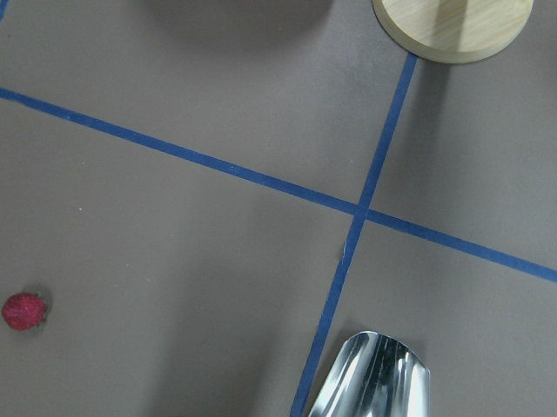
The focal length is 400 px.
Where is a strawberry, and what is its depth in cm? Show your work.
Position in the image: (23, 310)
Opposite edges: (18, 294), (30, 327)
Size in the image = sqrt((30 - 18)^2 + (327 - 294)^2) = 35 px
Physical size: about 3.0 cm
Depth = focal length * physical size / size in the image = 400 * 3.0 / 35 = 34.3 cm
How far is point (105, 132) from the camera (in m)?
0.375
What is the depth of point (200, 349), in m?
0.343
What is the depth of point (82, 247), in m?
0.360
